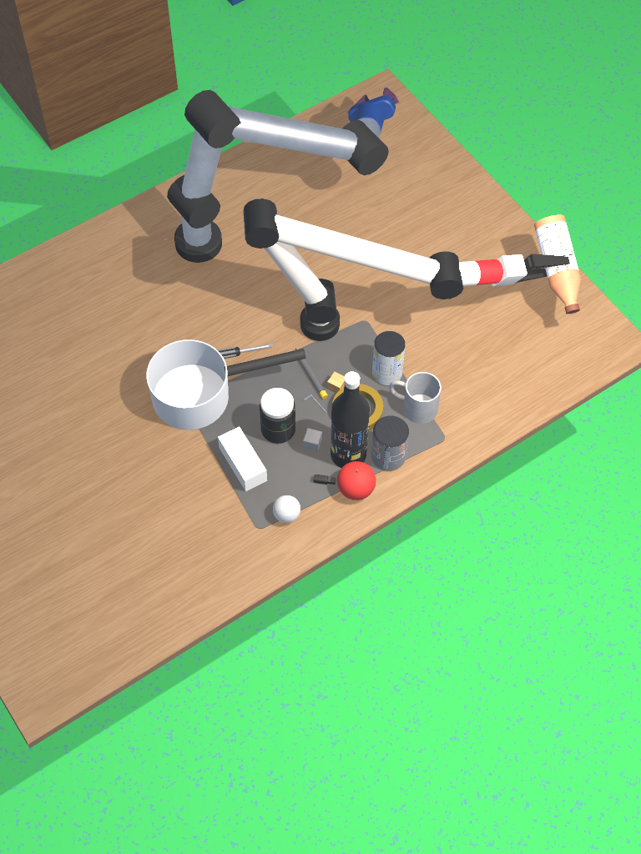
What's the range from the camera to the marker near (313, 378)? I need it in m. Return JSON.
=> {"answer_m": 2.93}
Can you tell how far the block near (335, 382) is from the camera? I need it in m. Return JSON.
=> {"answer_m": 2.91}
Tell me how far into the scene pixel (593, 722) sits, measured from the camera. I need it in m. Return JSON.
=> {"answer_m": 3.50}
dist the block near (335, 382) to the marker near (313, 378)? I need it in m. Return JSON.
=> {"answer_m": 0.06}
What's the distance from my viewpoint to the mug near (419, 396)? I need it in m. Return JSON.
=> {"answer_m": 2.92}
checking depth order, pixel (623, 719) or pixel (90, 535) nearer the camera? Return JSON.
=> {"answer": "pixel (90, 535)"}
What's the depth to pixel (204, 139)? I need it in m. Return JSON.
=> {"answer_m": 2.82}
